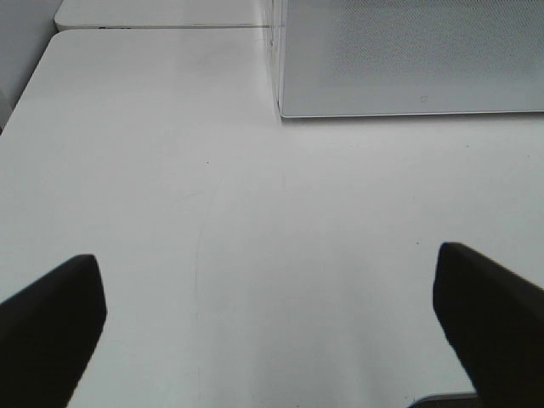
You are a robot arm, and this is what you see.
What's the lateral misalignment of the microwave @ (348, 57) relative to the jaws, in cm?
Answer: 9.5cm right
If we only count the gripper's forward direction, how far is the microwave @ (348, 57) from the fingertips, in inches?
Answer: approx. 15.6in
